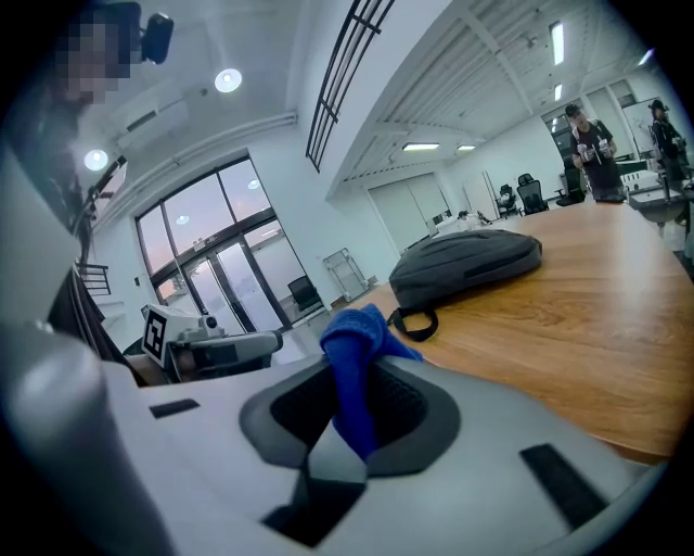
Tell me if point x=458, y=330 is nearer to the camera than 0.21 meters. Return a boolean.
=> False
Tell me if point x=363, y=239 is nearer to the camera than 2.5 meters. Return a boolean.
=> False
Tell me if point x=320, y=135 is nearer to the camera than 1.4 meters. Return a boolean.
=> False
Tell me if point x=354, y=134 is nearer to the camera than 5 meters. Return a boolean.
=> True
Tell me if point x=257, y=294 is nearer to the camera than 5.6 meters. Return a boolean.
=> True
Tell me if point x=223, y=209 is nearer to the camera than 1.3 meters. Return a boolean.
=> False
